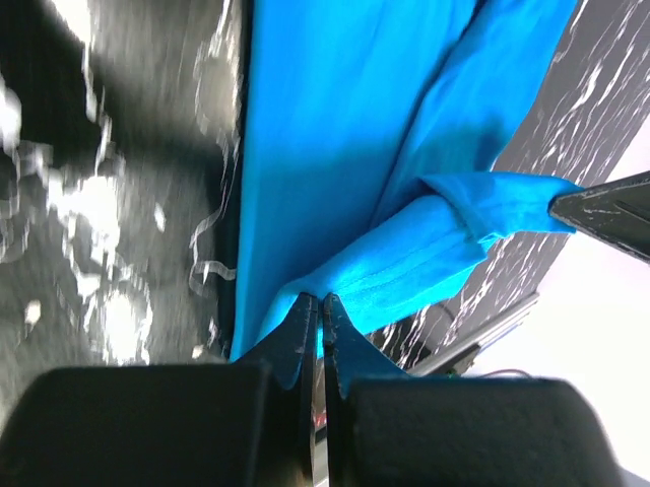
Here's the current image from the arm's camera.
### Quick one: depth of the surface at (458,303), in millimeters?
Maybe 471 millimeters.

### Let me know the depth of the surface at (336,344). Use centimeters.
Somewhere near 9.2 centimeters.

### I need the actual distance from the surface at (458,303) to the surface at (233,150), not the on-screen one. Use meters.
About 0.380 meters, straight-line.

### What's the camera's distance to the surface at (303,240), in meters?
Depth: 0.213 meters.

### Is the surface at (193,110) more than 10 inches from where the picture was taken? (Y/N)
N.

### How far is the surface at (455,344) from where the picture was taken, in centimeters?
Roughly 56.9 centimeters from the viewpoint.

